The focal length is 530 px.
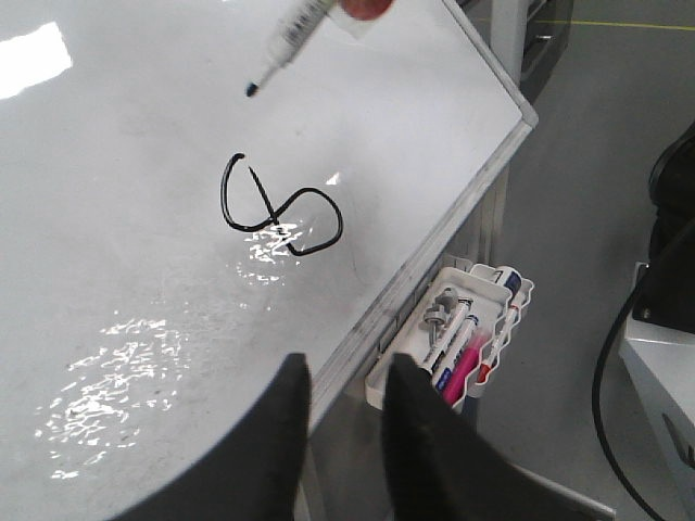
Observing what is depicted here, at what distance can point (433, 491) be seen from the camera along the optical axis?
6.9 cm

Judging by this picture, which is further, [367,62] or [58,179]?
[367,62]

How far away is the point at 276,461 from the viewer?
7.3cm

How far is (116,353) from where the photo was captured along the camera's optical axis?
0.273 meters

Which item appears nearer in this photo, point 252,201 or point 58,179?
point 58,179

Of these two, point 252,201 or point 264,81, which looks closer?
point 252,201

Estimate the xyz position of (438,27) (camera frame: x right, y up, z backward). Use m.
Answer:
(0.096, 0.226, -0.576)

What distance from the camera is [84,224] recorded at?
28.4 cm

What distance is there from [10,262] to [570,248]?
170.4 centimetres

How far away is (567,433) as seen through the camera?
1.270 metres

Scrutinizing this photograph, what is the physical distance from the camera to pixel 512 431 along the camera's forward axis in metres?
1.281

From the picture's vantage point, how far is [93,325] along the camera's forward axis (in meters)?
0.271

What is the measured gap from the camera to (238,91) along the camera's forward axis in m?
0.379

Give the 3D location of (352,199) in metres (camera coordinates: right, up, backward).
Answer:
(0.003, 0.031, -0.414)

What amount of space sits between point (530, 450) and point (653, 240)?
909mm

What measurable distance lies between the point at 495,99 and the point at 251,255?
38.7cm

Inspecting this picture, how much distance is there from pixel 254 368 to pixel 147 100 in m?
0.176

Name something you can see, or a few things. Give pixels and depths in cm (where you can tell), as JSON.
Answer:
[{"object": "black cable", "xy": [596, 392]}, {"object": "white tray", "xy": [491, 284], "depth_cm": 61.9}]
